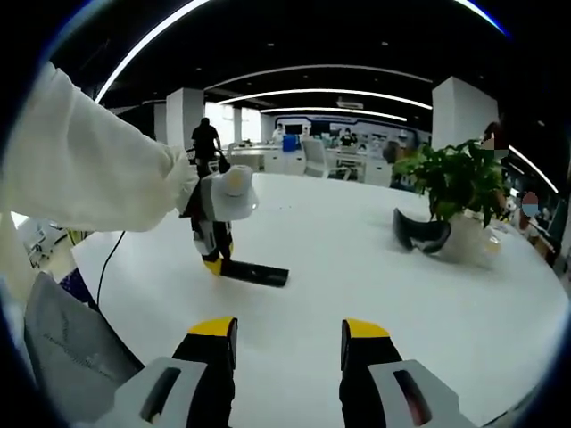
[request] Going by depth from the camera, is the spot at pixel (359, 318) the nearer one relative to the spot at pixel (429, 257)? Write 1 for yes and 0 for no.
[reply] 1
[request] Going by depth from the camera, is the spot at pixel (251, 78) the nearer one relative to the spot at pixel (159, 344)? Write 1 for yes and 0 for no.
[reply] 0
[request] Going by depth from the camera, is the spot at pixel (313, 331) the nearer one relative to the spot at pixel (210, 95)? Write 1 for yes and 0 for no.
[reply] 1
